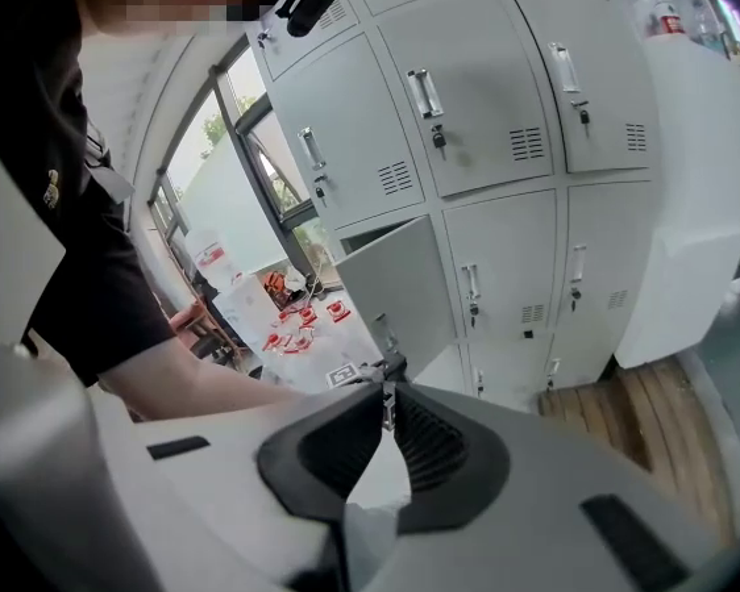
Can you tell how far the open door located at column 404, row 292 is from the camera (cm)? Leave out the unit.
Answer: 46.3
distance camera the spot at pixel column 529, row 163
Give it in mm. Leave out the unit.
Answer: 281
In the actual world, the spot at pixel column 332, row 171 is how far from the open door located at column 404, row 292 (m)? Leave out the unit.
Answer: 0.348
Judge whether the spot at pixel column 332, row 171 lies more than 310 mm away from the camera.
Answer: Yes
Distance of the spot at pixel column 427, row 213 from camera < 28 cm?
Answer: No
